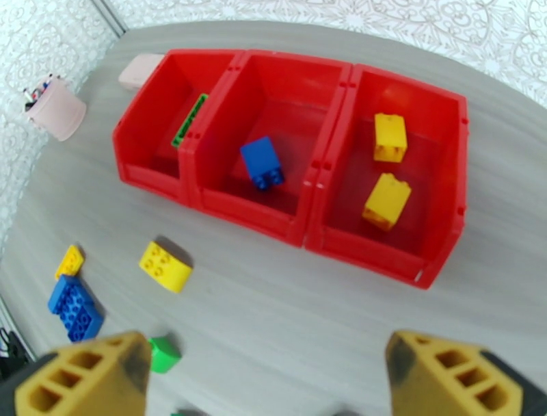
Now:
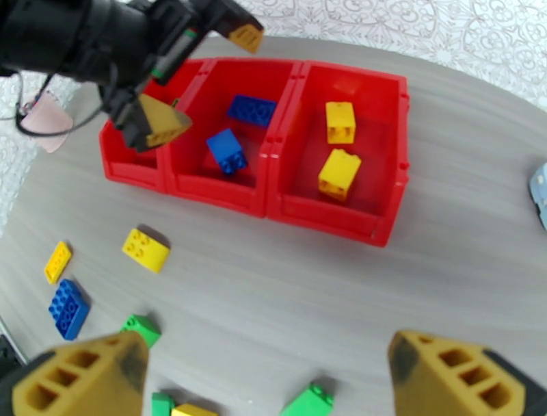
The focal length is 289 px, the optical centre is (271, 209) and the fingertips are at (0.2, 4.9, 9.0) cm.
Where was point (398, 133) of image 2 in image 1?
[458, 168]
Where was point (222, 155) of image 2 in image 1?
[257, 170]
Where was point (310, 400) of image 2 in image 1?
out of view
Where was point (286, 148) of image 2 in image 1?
[334, 175]
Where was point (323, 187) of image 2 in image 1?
[367, 214]
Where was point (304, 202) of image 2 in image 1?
[348, 238]
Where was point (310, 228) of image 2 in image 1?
[352, 264]
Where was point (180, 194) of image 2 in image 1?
[206, 210]
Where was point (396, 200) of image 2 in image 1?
[449, 246]
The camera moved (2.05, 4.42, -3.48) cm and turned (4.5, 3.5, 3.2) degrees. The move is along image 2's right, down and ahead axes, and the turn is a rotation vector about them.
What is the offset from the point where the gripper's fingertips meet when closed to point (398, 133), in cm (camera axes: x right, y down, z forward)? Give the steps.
Same point in image 1: (458, 168)
Lens distortion: small
With the camera's turn undone = (458, 168) rotated by (-4.5, -3.5, -3.2) degrees = (431, 183)
Parallax in y = 183 − 133 = 50 px
Pixels from centre = 183 − 209 = -26 px
Depth = (focal length × move down − pixels from centre × move ahead) ÷ parallax = (289 × 4.42 − (-26) × (-3.48)) ÷ 50 = (1277.38 − 90.48) ÷ 50 = 1186.9 ÷ 50 = 23.7 cm
Right of the camera ≈ 11.7 cm
Down from the camera ≈ -7.0 cm
From the fingertips = (right, down, depth) − fingertips = (11.7, -7.0, 23.7) − (0.2, 4.9, 9.0) = (11.5, -11.9, 14.7) cm
Would closing now pinch that exact spot? no
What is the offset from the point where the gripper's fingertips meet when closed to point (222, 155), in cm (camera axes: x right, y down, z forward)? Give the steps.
Same point in image 1: (257, 170)
Lens distortion: small
With the camera's turn undone = (257, 170) rotated by (-4.5, -3.5, -3.2) degrees = (238, 194)
Parallax in y = 194 − 155 = 39 px
Pixels from centre = 194 − 209 = -15 px
Depth = (focal length × move down − pixels from centre × move ahead) ÷ parallax = (289 × 4.42 − (-15) × (-3.48)) ÷ 39 = (1277.38 − 52.2) ÷ 39 = 1225.18 ÷ 39 = 31.4 cm
Right of the camera ≈ -5.5 cm
Down from the camera ≈ -6.0 cm
From the fingertips = (right, down, depth) − fingertips = (-5.5, -6.0, 31.4) − (0.2, 4.9, 9.0) = (-5.7, -10.9, 22.4) cm
Would closing now pinch that exact spot? no
